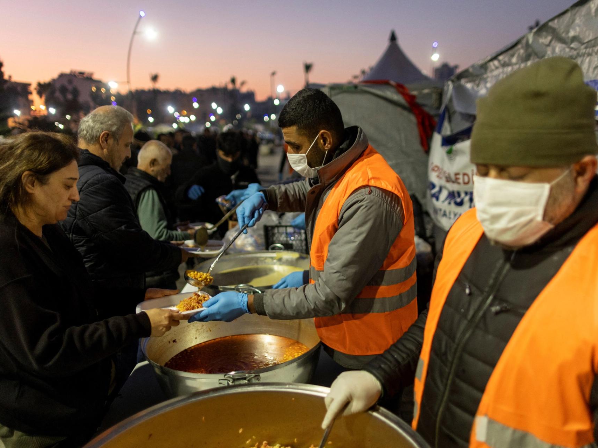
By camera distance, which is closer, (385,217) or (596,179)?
(596,179)

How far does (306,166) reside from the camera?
2.22 metres

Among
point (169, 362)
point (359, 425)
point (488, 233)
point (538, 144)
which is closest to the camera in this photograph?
point (538, 144)

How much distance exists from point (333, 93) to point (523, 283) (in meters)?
5.85

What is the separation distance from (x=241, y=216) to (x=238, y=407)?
1.59 m

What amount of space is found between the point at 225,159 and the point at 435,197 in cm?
320

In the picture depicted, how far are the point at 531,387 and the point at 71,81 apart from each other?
236 ft

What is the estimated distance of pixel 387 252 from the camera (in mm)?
1832

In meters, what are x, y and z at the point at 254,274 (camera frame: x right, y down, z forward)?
(-0.37, 0.43, 3.27)

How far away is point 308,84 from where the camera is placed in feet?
21.5

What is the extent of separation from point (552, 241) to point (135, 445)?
1436 mm

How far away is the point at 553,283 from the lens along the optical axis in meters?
1.00

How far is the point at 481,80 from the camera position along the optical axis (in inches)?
187

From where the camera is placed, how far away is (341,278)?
1744mm

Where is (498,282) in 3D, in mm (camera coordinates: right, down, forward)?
(575, 168, 1123)

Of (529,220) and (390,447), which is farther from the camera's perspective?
(390,447)

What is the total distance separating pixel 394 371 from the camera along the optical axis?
4.59 feet

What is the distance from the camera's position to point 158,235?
12.9 feet

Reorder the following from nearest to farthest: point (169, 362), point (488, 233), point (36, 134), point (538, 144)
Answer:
1. point (538, 144)
2. point (488, 233)
3. point (36, 134)
4. point (169, 362)

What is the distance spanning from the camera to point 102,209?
8.49 ft

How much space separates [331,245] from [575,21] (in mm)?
3088

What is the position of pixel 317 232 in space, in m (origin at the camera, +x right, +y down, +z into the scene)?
(0.09, 0.05, 2.00)
